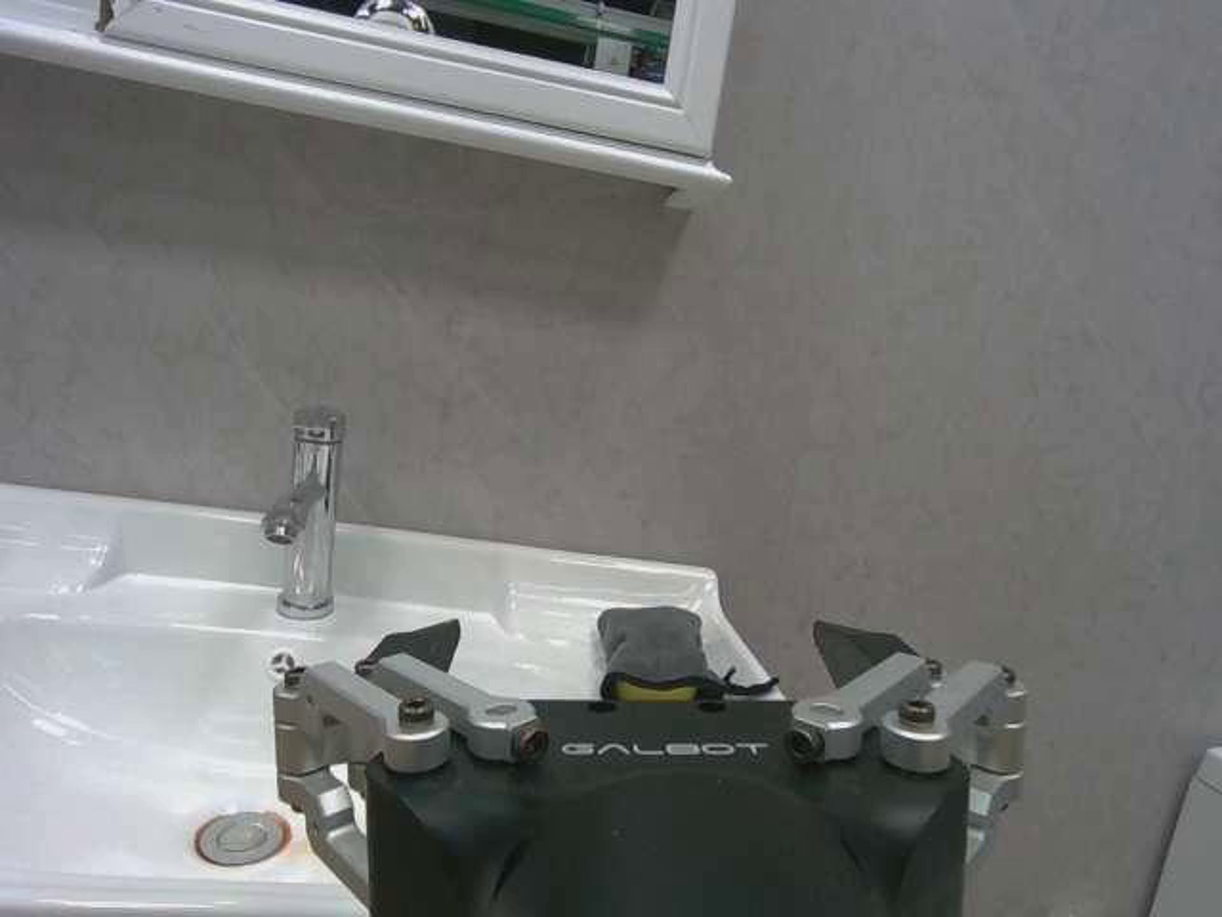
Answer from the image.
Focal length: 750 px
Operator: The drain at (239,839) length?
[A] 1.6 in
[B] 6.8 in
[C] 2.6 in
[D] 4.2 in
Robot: C
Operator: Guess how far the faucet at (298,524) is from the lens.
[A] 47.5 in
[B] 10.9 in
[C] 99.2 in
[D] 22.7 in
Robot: D
